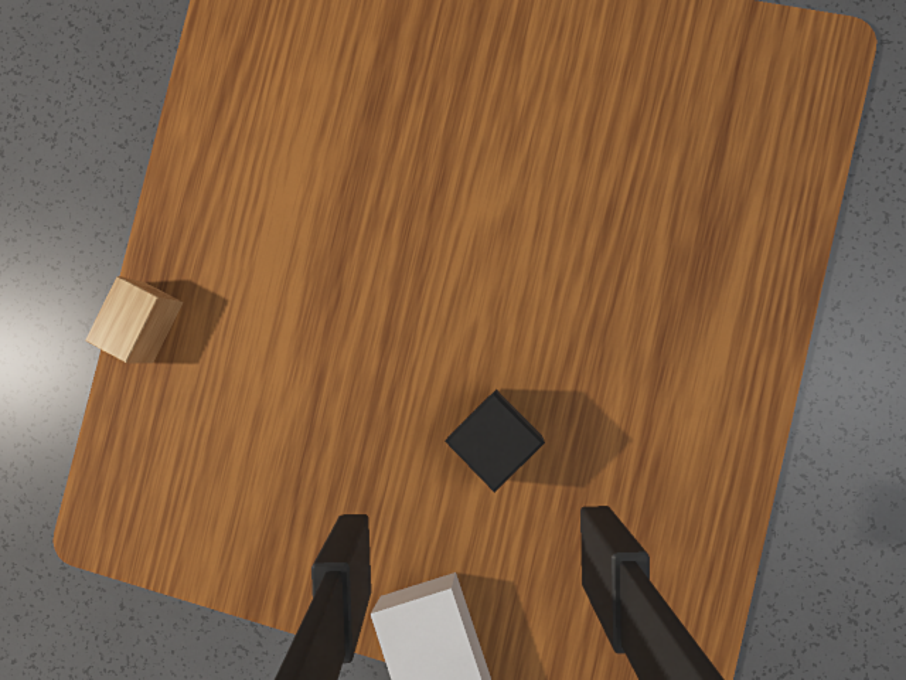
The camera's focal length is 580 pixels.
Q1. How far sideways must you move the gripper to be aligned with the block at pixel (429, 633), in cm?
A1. Left by 1.4 cm.

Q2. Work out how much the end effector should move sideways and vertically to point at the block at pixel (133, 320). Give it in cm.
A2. Left by 14.2 cm / up by 5.4 cm.

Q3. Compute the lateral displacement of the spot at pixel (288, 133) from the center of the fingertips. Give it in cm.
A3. Left by 8.1 cm.

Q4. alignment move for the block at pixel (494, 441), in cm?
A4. Right by 1.1 cm / up by 0.8 cm.

